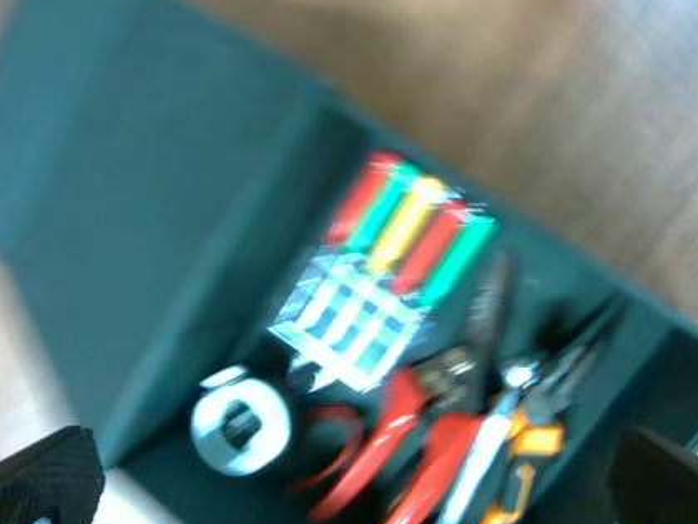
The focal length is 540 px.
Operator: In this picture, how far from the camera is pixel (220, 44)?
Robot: 21.9 cm
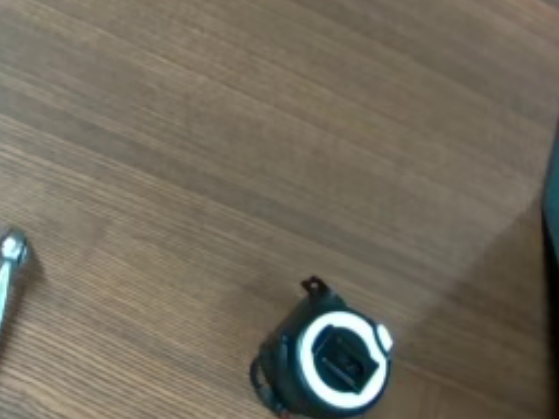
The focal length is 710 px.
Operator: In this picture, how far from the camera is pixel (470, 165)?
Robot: 45.5 cm
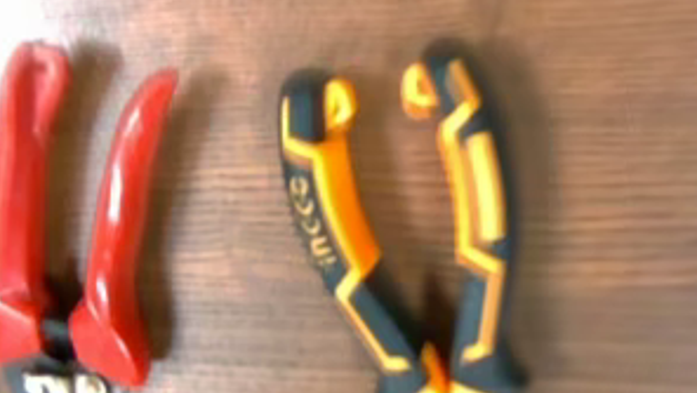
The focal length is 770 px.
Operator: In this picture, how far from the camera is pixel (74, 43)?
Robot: 22.4 cm
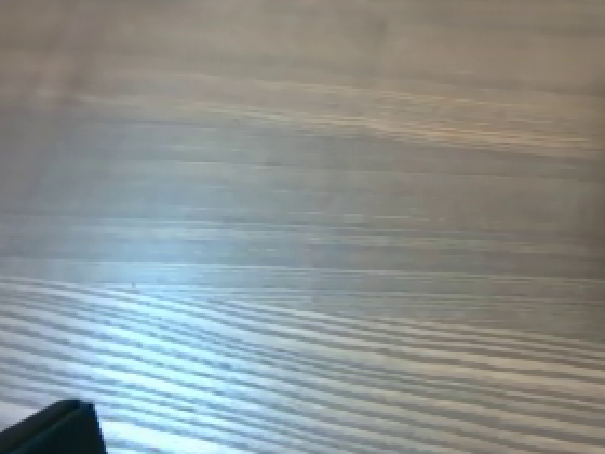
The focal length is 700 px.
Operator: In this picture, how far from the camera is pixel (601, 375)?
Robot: 35.8 cm
